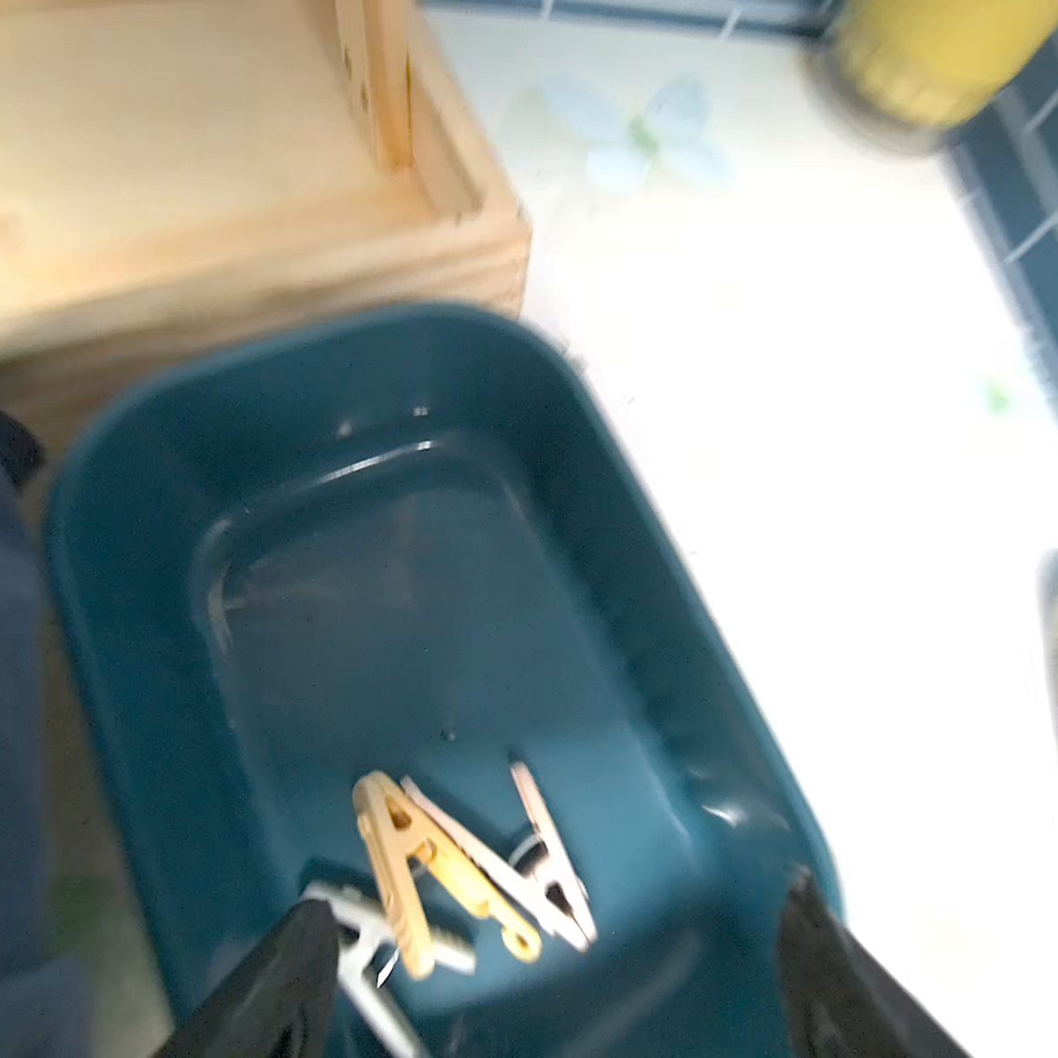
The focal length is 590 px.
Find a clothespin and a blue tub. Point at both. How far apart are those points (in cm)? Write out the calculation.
Clothespin: at (398, 831), depth ≈ 20.2 cm
Blue tub: at (369, 570), depth ≈ 23.2 cm
Gap across the image ≈ 8.5 cm
Depth gap = 23.2 - 20.2 = 3.0 cm
Distance = √(gap across the image² + depth gap²) = √(8.5² + 3.0²) = 9.0 cm
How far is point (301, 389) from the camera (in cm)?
20.3
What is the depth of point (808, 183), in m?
0.363
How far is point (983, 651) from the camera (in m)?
0.285
